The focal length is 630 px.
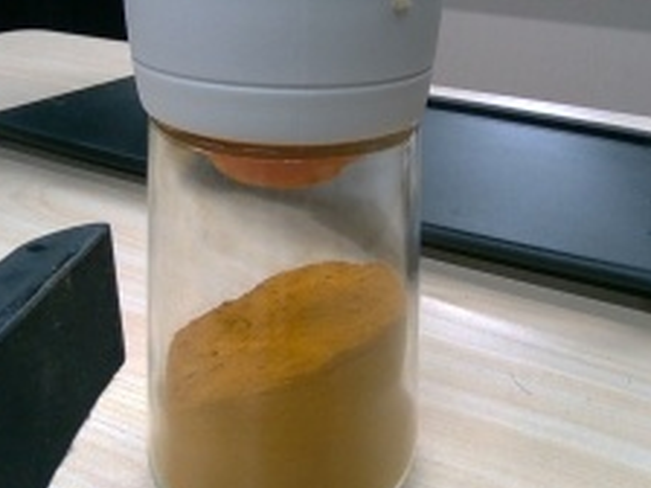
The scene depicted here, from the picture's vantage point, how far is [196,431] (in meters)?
0.14

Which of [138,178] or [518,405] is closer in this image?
[518,405]

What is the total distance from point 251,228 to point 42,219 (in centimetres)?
23.2

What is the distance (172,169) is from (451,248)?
7.67 inches

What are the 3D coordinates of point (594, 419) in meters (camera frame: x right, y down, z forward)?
(0.087, 0.057, 0.205)

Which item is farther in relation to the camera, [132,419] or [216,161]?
[132,419]

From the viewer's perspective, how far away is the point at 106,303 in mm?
90

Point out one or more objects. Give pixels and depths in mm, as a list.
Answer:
- jar (286, 222): 116 mm

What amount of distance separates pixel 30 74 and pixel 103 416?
1.437ft

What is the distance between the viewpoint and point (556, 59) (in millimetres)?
1531

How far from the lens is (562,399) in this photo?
0.698 ft

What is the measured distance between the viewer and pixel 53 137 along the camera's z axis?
36.9cm

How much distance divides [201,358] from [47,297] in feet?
0.20

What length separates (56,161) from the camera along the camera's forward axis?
0.38 meters

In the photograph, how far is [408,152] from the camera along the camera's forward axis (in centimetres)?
12.4

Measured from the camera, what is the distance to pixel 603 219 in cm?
30.7

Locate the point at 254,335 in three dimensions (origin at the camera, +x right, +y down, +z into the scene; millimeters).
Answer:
(-14, 18, 126)

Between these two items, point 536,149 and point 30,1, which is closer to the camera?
point 536,149
